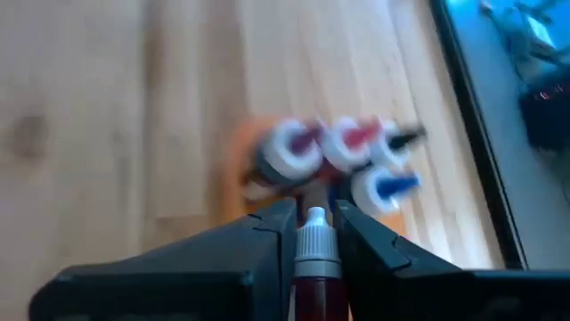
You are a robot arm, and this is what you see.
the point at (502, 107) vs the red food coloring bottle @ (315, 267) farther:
The point at (502, 107).
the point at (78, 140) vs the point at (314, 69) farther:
The point at (314, 69).
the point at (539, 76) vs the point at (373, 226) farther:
The point at (539, 76).
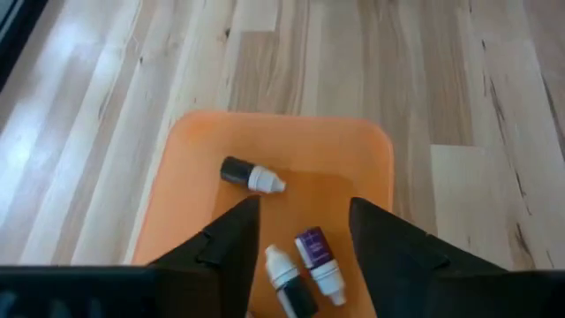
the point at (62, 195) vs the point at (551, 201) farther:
The point at (62, 195).
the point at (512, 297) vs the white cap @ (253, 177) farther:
The white cap @ (253, 177).
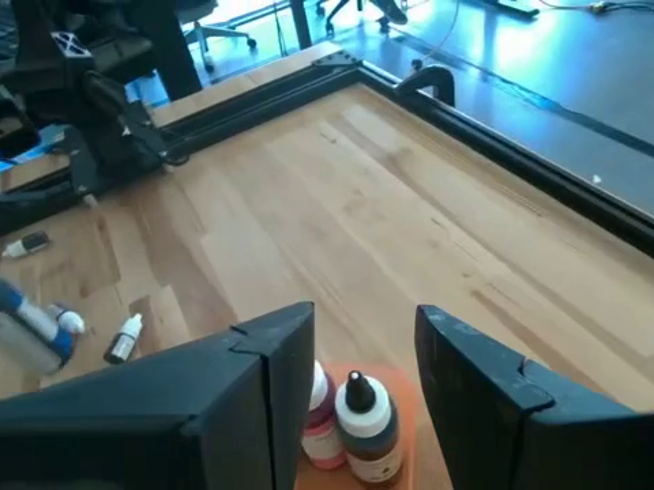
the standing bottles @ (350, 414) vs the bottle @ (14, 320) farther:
The bottle.
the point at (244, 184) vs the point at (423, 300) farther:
The point at (244, 184).
